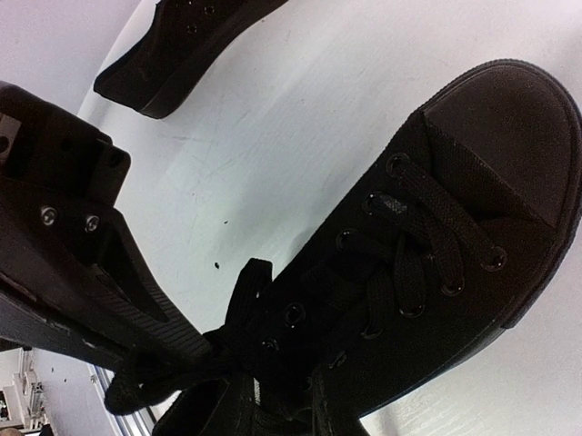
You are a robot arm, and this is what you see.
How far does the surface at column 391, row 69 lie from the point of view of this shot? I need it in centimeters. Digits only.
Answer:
16
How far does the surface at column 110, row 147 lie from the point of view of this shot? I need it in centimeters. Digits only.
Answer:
11
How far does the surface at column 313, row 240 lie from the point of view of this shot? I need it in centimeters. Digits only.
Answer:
12
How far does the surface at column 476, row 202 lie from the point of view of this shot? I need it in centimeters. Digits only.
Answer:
9
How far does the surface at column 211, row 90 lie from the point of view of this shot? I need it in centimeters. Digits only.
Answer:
24
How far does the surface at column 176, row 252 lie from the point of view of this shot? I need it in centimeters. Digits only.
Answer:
24
